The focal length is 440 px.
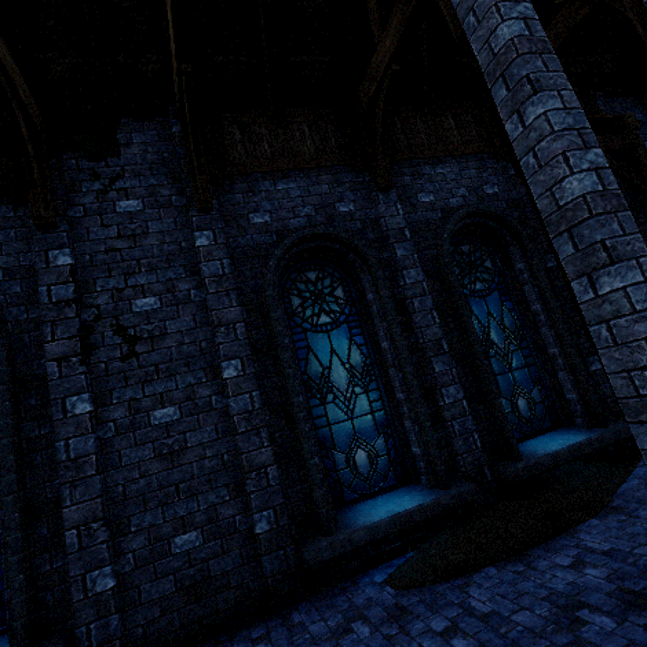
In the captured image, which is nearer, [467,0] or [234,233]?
[467,0]

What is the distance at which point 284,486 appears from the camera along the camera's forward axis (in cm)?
593

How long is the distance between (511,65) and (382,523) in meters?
5.32

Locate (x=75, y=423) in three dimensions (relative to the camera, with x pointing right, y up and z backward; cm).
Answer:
(-295, -116, -548)

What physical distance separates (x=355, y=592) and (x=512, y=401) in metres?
3.97

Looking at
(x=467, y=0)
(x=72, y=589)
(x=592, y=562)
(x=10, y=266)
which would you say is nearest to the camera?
(x=467, y=0)

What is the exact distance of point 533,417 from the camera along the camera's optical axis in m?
7.51

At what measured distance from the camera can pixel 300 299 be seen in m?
7.03

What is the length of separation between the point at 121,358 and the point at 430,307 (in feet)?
14.9

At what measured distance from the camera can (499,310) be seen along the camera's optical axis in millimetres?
7883

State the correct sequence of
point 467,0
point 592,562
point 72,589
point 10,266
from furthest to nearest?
point 10,266 > point 72,589 > point 592,562 > point 467,0

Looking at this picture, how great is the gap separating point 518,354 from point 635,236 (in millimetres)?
4555

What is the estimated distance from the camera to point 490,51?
399cm

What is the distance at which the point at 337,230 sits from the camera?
7.04 metres

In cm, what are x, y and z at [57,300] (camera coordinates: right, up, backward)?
(-339, 31, -574)

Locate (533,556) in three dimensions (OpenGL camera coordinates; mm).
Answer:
(2282, -2506, -4901)

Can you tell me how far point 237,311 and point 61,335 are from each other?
7.13 feet

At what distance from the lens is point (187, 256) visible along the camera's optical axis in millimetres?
6350

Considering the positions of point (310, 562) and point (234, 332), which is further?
point (234, 332)

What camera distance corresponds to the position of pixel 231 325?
6.20 m

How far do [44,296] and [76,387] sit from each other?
49.1 inches

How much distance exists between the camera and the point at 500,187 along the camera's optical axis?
26.6 feet
